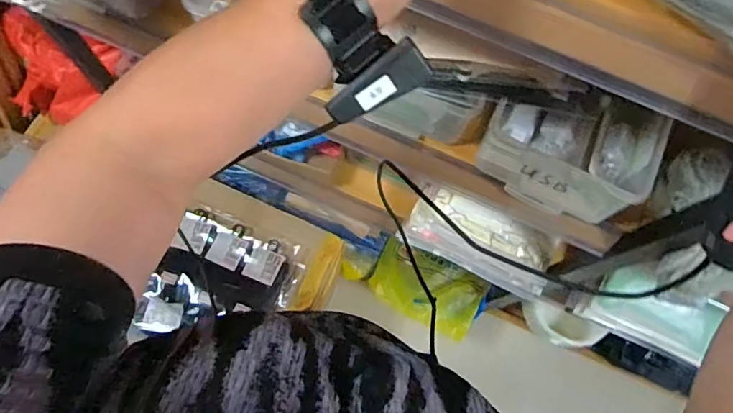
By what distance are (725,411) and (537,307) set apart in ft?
3.067

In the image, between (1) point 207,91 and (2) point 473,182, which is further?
(2) point 473,182

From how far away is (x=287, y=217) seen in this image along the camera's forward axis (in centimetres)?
116.9

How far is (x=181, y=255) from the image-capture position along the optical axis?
40.68 inches

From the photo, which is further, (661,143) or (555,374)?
(555,374)

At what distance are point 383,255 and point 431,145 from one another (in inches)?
26.40

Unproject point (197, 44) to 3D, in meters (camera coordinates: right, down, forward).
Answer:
(-0.092, -0.089, 0.287)

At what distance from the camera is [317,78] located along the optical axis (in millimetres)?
333

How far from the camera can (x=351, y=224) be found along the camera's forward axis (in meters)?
1.263

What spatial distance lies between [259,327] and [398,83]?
0.173m

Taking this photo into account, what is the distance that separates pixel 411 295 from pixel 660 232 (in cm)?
71.6

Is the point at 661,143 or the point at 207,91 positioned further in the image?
the point at 661,143

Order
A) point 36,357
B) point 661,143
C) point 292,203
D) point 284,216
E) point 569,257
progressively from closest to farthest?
point 36,357
point 661,143
point 569,257
point 284,216
point 292,203

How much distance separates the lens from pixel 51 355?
0.220m

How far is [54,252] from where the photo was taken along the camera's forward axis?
9.24 inches

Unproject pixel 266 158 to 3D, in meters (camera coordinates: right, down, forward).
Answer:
(-0.195, -0.093, 1.022)

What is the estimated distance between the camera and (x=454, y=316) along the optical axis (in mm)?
1316

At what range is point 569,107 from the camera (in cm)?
66.5

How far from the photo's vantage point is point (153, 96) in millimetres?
280

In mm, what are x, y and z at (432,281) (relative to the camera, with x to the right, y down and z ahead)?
(169, 191, 1328)

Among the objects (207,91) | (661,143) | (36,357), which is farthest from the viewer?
(661,143)

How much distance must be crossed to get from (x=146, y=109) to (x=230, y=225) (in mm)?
858

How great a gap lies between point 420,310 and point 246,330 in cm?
99.9
